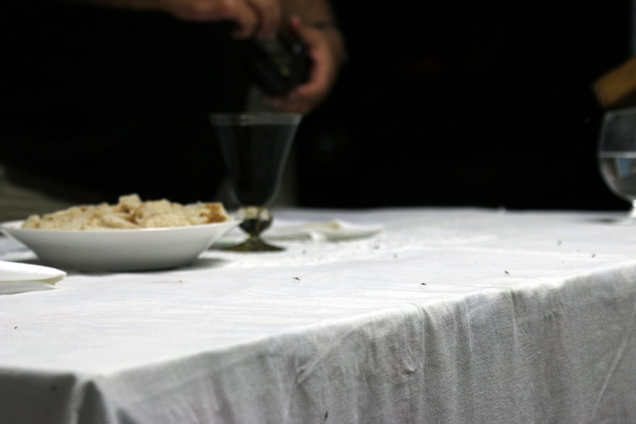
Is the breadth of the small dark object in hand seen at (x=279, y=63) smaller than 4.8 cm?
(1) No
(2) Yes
(1)
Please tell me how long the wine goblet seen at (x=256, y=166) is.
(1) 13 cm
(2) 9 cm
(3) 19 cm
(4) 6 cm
(1)
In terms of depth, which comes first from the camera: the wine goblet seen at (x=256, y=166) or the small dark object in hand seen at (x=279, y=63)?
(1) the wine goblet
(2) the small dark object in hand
(1)
